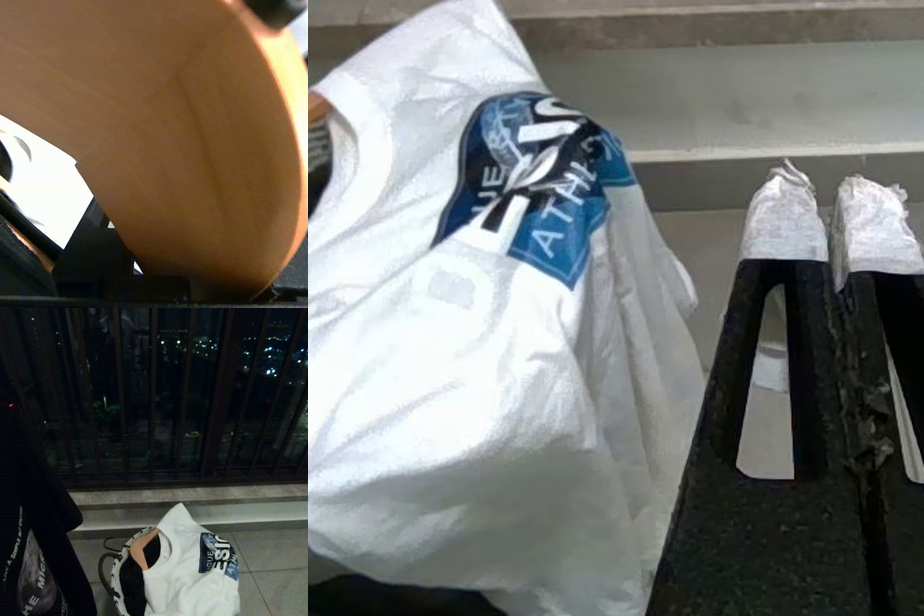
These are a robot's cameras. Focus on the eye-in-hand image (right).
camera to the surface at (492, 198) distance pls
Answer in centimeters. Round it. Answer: 53 cm
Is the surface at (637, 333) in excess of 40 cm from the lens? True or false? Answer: True
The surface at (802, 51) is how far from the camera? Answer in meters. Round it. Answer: 0.87 m
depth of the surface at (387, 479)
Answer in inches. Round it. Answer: 18 in
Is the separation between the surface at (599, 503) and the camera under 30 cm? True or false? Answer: False
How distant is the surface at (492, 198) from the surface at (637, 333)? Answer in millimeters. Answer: 121 mm
